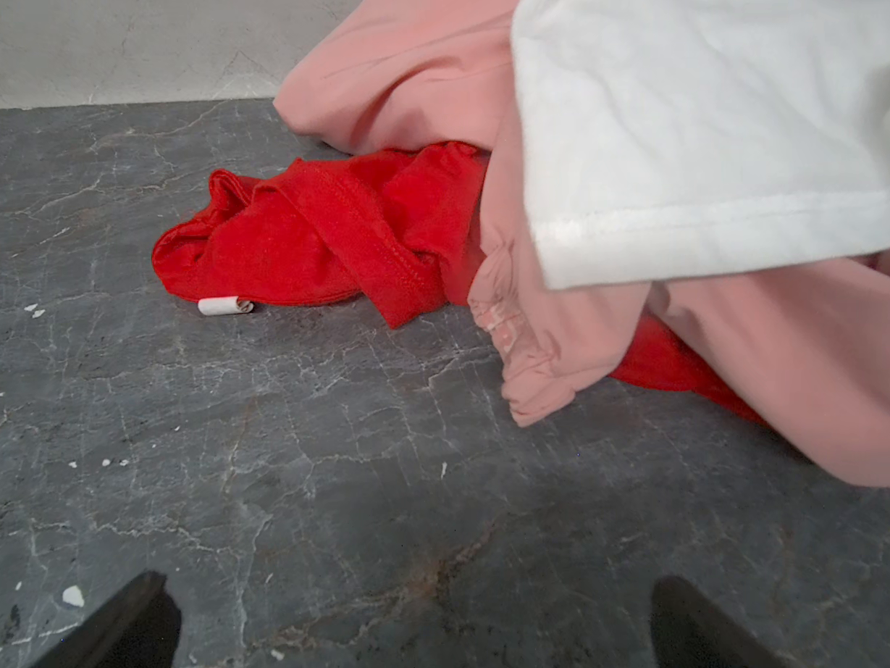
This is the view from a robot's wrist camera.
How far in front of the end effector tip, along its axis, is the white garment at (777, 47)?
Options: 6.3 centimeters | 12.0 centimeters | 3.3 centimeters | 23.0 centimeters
12.0 centimeters
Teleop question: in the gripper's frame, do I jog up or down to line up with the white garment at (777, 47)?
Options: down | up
up
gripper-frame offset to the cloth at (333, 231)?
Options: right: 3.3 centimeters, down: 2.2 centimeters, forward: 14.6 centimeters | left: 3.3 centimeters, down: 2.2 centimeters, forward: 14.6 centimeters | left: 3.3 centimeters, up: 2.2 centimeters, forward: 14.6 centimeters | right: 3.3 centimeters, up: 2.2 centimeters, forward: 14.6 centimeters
left: 3.3 centimeters, up: 2.2 centimeters, forward: 14.6 centimeters
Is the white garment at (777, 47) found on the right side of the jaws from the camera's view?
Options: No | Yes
Yes
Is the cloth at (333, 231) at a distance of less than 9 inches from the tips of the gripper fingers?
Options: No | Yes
Yes
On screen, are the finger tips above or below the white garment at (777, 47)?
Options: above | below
below
